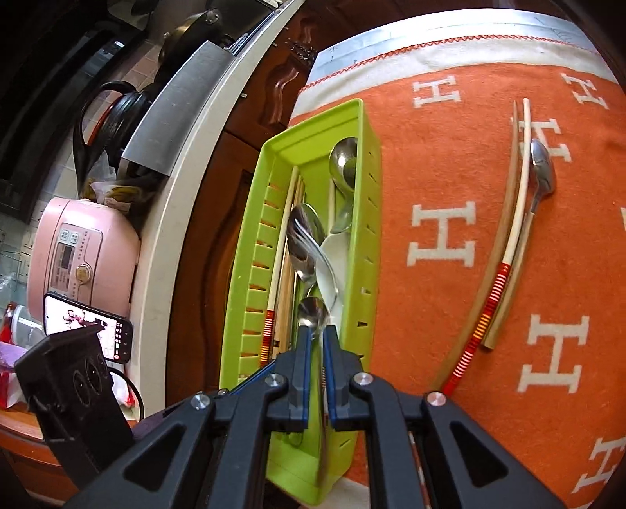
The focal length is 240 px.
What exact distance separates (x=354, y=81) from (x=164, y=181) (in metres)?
0.322

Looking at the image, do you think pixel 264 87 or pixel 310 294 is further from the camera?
pixel 264 87

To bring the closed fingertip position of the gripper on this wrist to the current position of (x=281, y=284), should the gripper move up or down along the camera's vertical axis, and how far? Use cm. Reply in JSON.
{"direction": "up", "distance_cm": 2.4}

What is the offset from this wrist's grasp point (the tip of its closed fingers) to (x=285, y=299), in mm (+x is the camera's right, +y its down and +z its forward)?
(-25, -11, 75)

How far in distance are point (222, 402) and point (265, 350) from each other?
0.136 m

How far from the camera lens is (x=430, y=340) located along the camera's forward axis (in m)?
0.130

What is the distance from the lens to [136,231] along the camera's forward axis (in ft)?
1.221

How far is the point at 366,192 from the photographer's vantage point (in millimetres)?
143

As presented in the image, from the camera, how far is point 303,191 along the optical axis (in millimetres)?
229

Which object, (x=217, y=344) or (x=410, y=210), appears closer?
(x=410, y=210)

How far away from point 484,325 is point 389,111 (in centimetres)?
20.2

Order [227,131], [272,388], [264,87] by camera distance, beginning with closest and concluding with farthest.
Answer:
[272,388]
[227,131]
[264,87]

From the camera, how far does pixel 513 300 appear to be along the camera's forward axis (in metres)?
0.102

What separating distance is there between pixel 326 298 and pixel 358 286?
0.130 ft

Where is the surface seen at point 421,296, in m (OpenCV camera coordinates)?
(0.069, 0.017, 0.141)

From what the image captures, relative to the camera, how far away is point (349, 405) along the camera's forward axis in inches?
2.79

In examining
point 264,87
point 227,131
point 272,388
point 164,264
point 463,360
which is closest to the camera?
point 272,388

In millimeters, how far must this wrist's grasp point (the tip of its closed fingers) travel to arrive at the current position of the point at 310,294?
60

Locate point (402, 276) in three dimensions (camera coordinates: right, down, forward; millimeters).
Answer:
(59, 4, 152)

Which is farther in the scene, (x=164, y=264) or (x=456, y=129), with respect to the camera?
(x=164, y=264)

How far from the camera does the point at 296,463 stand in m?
0.153

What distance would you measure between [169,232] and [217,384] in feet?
0.783

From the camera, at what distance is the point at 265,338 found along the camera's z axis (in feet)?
0.670

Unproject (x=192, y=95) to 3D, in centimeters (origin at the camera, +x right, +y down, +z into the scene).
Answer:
(-21.7, -31.2, 30.2)

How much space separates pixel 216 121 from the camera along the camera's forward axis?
0.963 ft

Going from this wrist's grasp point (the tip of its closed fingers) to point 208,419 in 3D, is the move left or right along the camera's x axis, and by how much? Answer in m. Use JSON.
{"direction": "left", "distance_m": 0.034}

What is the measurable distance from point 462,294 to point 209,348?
1.084 ft
